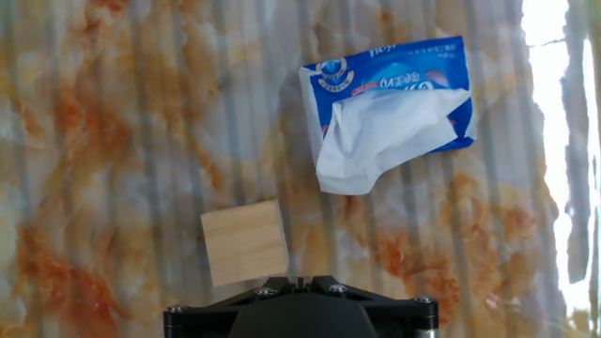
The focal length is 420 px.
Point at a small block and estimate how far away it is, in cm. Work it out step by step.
Position in the image: (245, 240)
Edges: (207, 250), (284, 235)
Span in the image = sqrt((284 - 207)^2 + (250 - 235)^2) = 78 px
True span ≈ 6.3 cm
Distance from the camera = focal length * true span / span in the image = 420 * 6.3 / 78 = 33.9 cm
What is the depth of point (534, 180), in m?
0.41
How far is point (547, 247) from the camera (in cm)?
40.5
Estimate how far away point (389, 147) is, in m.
0.35
